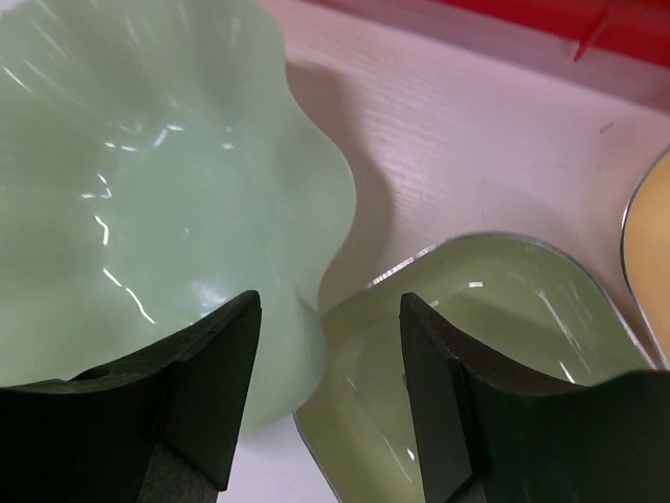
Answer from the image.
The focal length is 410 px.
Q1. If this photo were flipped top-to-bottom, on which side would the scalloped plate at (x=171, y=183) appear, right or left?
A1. left

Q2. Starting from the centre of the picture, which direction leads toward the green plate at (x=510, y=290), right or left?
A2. right

